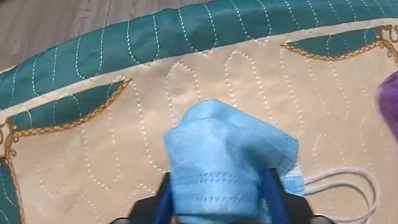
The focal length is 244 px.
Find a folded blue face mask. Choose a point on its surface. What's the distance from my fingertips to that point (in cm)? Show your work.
Where the fingertips would meet: pixel (222, 181), depth ~ 13.1 cm
Folded blue face mask: pixel (226, 157), depth ~ 10.2 cm
Ahead = object depth - fingertip depth = 10.2 - 13.1 = -2.9 cm
Right of the fingertips ~ 0.2 cm
Down from the fingertips ~ -1.8 cm
Distance = sqrt(ahead**2 + right**2 + down**2) = sqrt((-2.9)**2 + 0.2**2 + (-1.8)**2) = 3.4 cm
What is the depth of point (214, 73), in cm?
14.6
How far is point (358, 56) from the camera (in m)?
0.157
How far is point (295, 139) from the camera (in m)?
0.131
